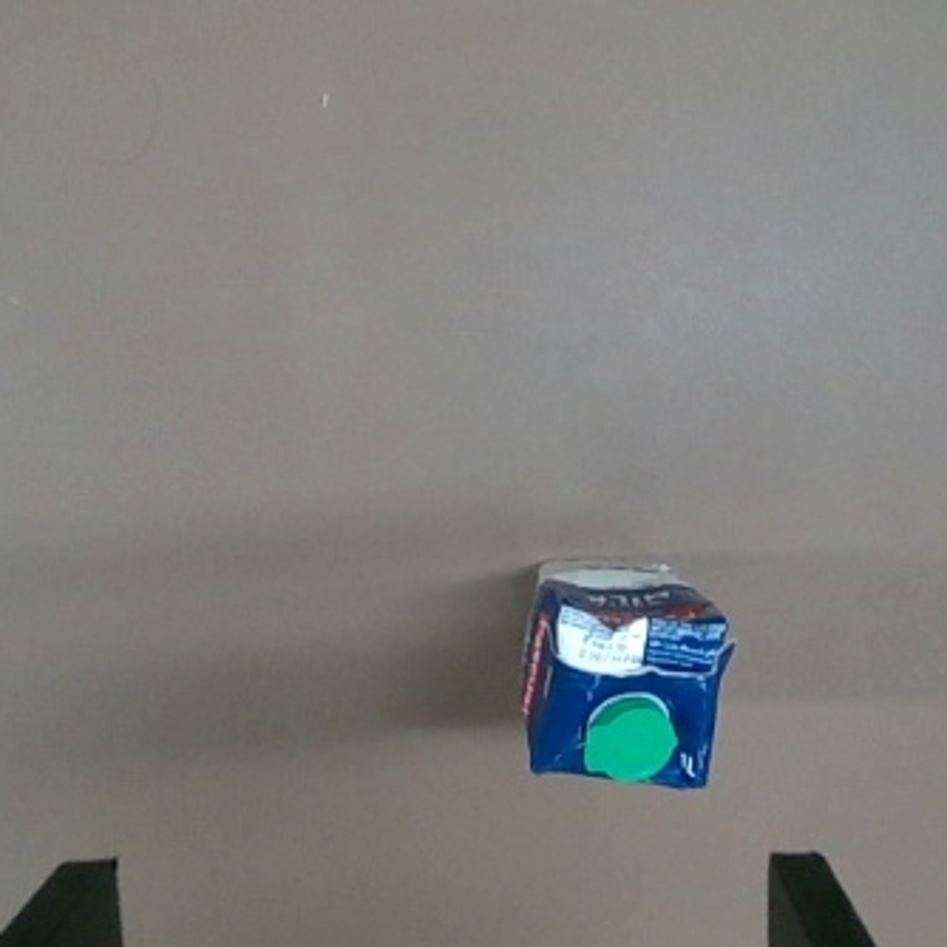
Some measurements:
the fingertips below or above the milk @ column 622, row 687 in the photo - Below.
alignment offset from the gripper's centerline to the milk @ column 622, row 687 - 5 cm to the right, 5 cm down.
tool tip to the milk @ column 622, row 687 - 25 cm.
